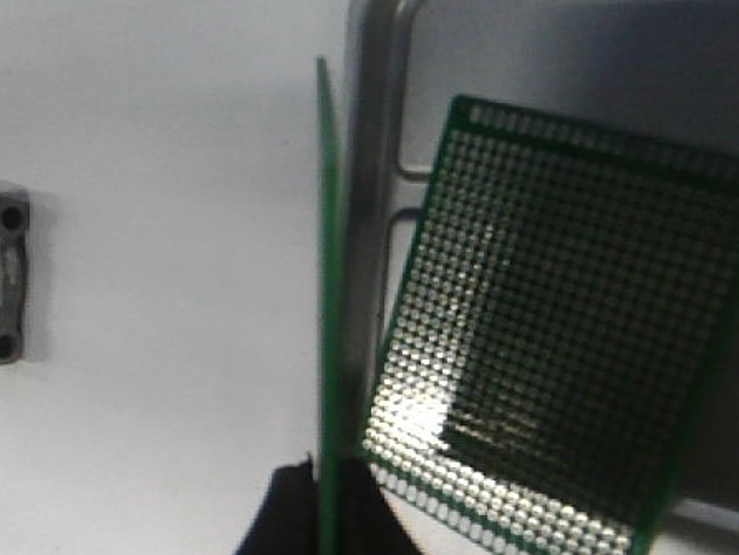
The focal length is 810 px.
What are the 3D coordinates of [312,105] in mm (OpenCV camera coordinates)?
(-13, -38, 183)

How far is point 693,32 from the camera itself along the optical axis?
0.441 ft

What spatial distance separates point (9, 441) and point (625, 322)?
20.6cm

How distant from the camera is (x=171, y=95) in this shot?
0.21 metres

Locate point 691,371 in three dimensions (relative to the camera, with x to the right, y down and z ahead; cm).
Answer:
(5.1, 1.5, 13.4)

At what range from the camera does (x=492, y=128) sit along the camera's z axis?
15.4 centimetres

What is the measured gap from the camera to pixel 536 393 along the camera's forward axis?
0.15m

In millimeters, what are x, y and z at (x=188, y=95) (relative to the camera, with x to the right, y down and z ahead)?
(-46, -46, 206)

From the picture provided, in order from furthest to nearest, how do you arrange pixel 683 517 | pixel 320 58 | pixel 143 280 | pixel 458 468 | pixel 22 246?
pixel 22 246 → pixel 143 280 → pixel 320 58 → pixel 458 468 → pixel 683 517

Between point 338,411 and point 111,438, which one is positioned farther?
point 111,438

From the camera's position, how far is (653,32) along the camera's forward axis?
5.43 inches

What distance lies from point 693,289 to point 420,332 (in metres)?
0.05

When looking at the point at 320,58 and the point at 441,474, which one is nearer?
the point at 441,474

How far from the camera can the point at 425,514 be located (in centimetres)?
16.5

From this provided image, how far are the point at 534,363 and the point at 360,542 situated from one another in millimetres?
69

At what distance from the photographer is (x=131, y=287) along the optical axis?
22.1 cm

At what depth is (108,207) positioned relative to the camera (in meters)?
0.23

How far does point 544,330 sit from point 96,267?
0.14 m

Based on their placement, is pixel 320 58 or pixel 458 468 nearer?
pixel 458 468

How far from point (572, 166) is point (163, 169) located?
0.11 meters

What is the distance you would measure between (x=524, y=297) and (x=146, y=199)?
113 millimetres

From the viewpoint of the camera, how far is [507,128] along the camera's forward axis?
5.98 inches

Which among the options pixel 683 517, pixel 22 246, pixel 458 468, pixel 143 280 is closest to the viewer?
pixel 683 517
